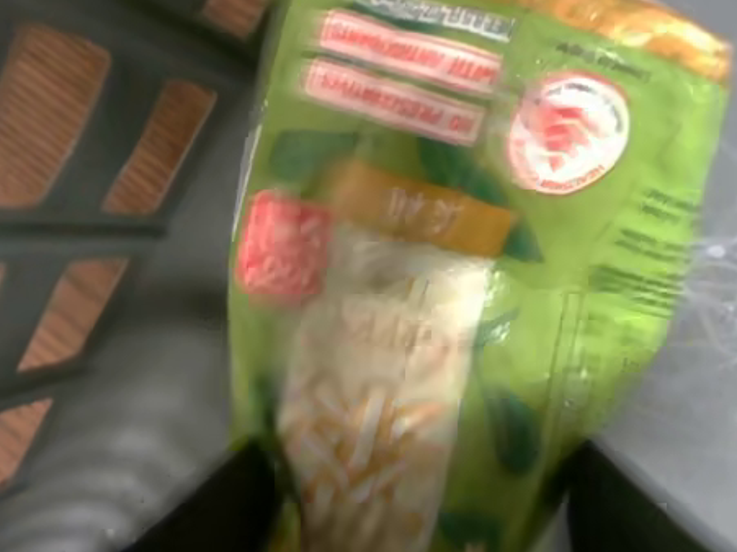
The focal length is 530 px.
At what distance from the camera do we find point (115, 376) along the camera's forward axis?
126mm

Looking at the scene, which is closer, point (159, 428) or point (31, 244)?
point (31, 244)

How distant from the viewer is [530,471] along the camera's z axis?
0.229 feet

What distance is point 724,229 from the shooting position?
0.297ft

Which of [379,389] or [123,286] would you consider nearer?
[379,389]

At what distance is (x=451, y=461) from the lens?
2.74 inches

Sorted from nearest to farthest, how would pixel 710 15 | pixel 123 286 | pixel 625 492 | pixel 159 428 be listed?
pixel 625 492 < pixel 710 15 < pixel 123 286 < pixel 159 428

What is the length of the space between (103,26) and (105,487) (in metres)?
0.113

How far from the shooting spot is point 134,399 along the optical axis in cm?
13.1

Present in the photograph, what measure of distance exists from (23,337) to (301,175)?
2.50 inches

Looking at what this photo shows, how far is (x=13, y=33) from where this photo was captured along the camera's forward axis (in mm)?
66

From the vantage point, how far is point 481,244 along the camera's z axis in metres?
0.069

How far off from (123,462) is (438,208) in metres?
0.112

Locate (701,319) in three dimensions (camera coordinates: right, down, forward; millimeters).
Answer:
(62, 8, 93)

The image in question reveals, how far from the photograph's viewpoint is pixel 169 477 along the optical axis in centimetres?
13.5

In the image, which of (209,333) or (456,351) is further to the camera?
(209,333)

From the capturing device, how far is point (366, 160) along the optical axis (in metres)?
0.071

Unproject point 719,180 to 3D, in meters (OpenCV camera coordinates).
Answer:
(0.063, -0.017, 0.090)

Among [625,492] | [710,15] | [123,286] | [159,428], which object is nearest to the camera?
[625,492]

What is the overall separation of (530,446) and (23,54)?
8.1 cm

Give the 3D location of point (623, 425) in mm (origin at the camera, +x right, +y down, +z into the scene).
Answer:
(50, 29, 100)

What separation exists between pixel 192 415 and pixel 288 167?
3.18 inches
